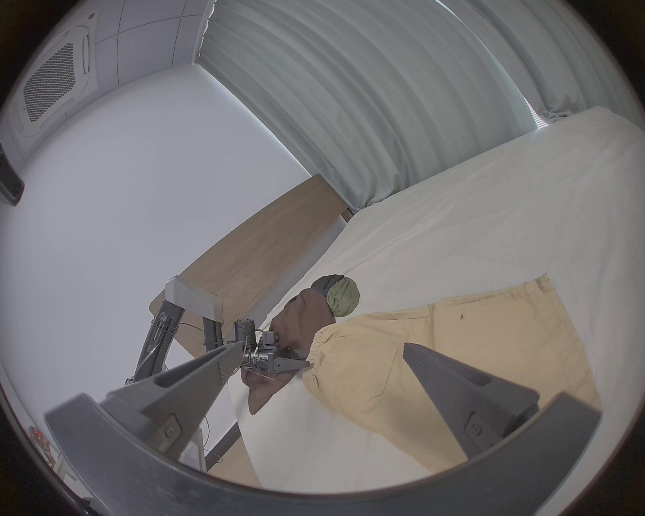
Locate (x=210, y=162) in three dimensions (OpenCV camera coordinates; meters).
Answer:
(-0.768, -0.667, 0.978)

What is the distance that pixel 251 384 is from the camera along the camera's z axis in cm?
45.8

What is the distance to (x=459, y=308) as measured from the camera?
236 millimetres

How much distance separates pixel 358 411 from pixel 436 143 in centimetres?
124.5

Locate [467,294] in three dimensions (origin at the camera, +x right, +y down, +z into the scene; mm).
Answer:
(267, 65, 257)

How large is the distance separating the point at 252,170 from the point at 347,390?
1355 mm

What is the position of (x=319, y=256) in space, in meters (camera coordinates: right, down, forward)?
(-0.010, -0.019, 1.243)

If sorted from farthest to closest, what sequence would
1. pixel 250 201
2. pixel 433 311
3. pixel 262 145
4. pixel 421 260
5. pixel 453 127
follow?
1. pixel 262 145
2. pixel 250 201
3. pixel 453 127
4. pixel 421 260
5. pixel 433 311

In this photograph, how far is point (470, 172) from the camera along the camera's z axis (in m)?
0.579

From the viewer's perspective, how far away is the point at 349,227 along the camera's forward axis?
122.1 centimetres

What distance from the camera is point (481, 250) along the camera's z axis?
29.5 centimetres

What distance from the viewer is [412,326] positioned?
0.296m

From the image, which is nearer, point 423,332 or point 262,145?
point 423,332

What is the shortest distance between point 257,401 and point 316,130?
5.133 ft

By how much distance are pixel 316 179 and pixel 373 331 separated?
4.342ft

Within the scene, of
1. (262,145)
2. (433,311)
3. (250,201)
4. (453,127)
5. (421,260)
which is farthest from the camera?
(262,145)

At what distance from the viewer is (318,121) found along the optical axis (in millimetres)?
1070

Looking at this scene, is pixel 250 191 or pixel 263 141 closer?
pixel 250 191

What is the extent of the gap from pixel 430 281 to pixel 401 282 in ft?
0.273

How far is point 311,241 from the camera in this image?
1.199 meters

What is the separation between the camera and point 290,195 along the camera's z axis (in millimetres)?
1206

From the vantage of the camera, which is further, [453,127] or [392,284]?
[453,127]

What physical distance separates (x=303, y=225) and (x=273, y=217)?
0.712 feet
